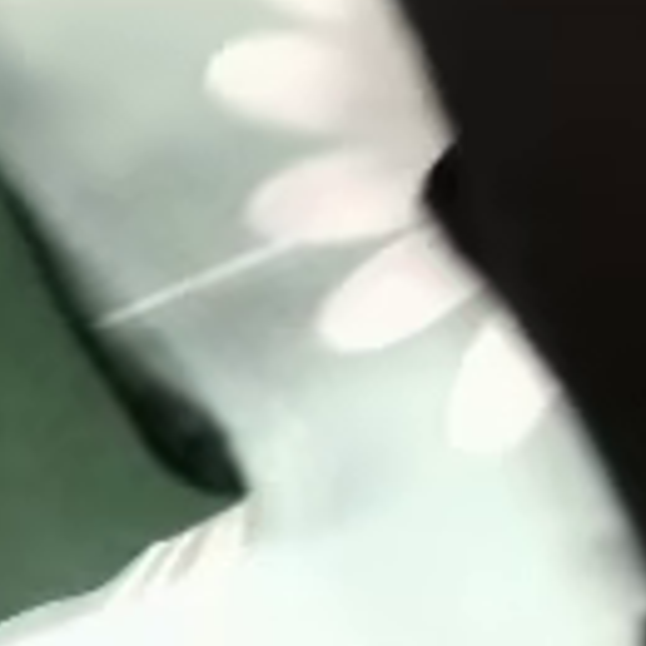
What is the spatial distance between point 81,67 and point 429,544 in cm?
10.9

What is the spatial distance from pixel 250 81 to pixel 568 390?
0.242 ft

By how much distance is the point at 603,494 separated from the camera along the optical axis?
0.206 meters

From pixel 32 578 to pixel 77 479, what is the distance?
3.4 cm

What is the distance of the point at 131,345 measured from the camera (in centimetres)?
21.9

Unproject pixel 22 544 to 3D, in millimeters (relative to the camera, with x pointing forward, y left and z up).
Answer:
(244, 66, -49)

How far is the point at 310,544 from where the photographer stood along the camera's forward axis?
229mm

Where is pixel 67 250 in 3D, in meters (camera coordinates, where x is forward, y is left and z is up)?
(0.213, 0.048, 0.014)

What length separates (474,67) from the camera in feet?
0.590

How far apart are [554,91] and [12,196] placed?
97 millimetres

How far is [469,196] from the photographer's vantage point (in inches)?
7.43

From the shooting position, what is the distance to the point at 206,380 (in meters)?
0.218

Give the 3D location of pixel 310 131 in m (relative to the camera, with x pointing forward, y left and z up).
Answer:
(0.192, 0.002, 0.031)

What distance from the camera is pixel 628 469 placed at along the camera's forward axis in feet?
0.666

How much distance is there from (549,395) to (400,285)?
3.2 cm

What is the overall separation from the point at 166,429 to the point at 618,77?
0.105 meters

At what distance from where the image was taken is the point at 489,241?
0.191 meters

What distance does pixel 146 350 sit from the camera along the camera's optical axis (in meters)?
0.218
